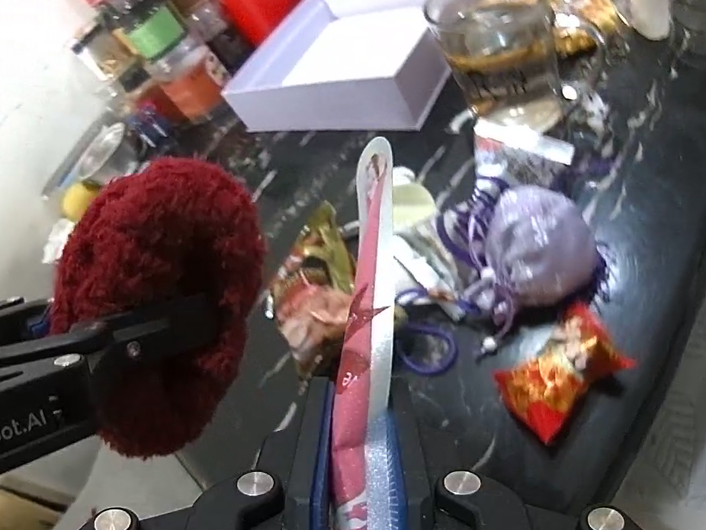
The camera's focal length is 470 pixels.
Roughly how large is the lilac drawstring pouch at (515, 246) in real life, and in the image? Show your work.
True span ≈ 7.0 cm
Edges: (487, 197), (550, 305)
Span in the image = √((550 − 487)² + (305 − 197)²) = 125 px
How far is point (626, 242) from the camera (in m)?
0.25
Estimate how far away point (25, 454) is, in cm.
7.4
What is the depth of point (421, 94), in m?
0.38
